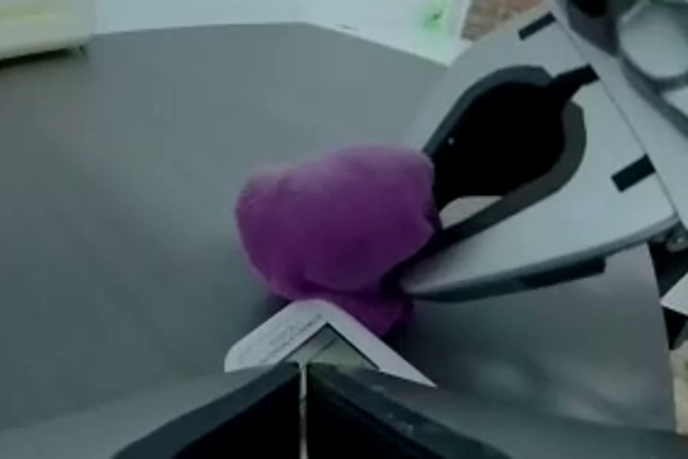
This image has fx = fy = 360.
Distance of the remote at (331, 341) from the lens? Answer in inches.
5.0 inches
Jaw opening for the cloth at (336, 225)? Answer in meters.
0.063 meters
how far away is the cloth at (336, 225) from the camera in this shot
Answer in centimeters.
11.2 centimeters
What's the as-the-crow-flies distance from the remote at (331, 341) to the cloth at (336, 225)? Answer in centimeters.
4.7 centimeters
